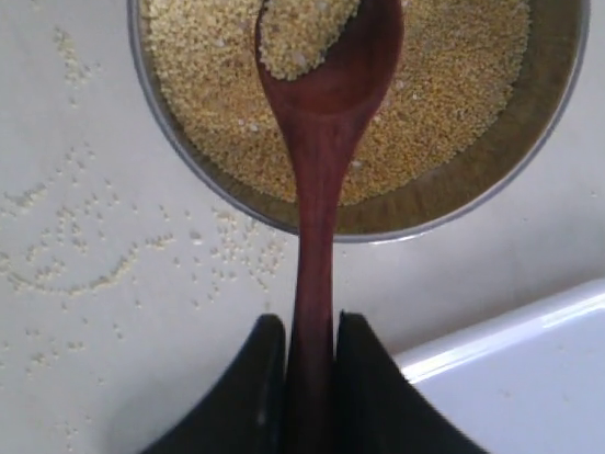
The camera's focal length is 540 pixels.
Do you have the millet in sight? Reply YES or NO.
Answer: YES
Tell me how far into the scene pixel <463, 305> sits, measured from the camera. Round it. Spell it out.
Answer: twenty-four centimetres
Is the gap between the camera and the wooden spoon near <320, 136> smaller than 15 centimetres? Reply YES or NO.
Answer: YES
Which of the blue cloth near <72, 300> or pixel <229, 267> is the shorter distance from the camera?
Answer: no blue cloth in view
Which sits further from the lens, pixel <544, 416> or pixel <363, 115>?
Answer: pixel <544, 416>
